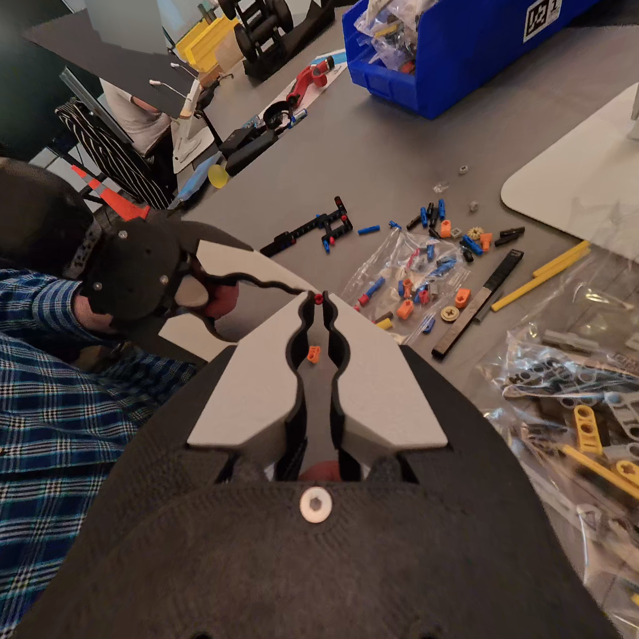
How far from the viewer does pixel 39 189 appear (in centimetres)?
11.4

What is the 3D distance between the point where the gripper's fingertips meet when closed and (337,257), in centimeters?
15.8

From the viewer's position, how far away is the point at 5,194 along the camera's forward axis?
10.9 cm

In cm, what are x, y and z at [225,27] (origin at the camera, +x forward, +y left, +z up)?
(128.1, 45.1, 139.5)

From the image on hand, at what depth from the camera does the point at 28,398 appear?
19.1 cm

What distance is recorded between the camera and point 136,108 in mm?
1611

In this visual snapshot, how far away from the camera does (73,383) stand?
0.753 feet

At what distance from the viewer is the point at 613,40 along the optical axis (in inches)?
10.46

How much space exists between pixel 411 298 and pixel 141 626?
0.23 m

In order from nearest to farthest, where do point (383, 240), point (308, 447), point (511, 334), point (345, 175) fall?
point (511, 334) < point (308, 447) < point (383, 240) < point (345, 175)

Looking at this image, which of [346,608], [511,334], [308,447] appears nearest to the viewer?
[346,608]

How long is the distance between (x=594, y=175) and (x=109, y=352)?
1866mm

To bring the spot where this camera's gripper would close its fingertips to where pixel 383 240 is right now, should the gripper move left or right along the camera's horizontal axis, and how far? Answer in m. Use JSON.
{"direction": "right", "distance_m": 0.066}

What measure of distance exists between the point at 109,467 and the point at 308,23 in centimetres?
146.4

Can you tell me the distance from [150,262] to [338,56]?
0.80m

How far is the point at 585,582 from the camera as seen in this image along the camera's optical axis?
0.12 m

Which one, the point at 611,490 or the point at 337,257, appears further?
the point at 337,257

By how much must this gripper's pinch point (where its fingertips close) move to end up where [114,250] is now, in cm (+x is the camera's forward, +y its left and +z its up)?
(3.8, 14.5, 3.4)

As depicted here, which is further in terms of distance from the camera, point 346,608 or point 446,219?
point 446,219

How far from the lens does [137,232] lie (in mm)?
193

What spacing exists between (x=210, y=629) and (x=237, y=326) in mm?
297

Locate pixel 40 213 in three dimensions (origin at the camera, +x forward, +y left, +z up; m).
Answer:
(0.115, 0.119, 0.045)

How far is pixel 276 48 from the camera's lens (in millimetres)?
870

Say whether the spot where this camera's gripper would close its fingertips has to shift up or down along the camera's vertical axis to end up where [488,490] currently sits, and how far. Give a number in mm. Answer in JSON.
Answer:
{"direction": "down", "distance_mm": 50}

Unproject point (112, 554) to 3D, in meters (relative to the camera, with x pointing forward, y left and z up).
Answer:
(0.043, 0.033, -0.038)

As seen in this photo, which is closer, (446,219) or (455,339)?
(455,339)

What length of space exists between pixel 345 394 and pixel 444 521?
0.116ft
